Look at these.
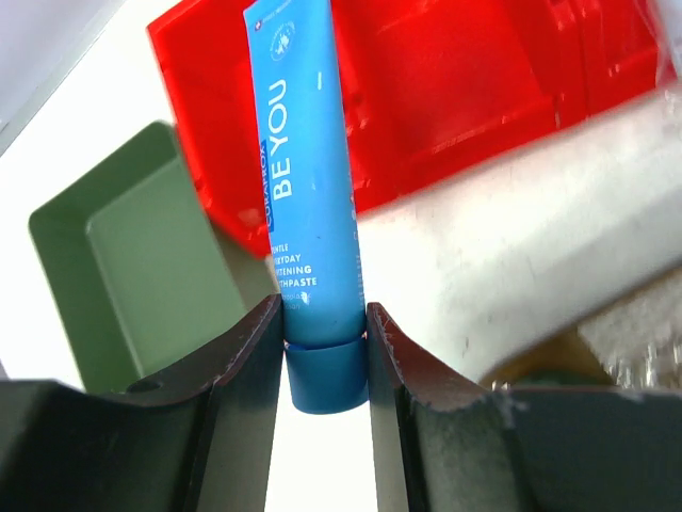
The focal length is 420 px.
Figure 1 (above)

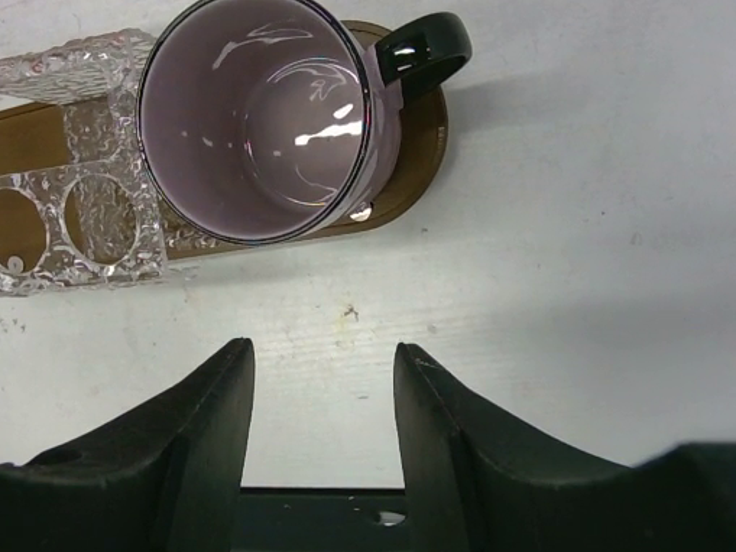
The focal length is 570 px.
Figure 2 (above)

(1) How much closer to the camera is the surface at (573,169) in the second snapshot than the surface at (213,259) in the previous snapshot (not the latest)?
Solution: 9.5cm.
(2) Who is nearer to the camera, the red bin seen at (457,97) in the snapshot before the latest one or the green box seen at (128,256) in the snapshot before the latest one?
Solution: The red bin.
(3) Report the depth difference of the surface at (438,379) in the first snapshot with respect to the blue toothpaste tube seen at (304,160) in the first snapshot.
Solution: -5.6cm.
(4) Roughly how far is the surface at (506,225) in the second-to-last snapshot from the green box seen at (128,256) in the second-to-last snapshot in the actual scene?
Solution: 34.8cm.
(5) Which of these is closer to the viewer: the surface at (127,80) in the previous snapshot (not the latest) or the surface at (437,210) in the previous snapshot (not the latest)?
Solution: The surface at (437,210) in the previous snapshot (not the latest).
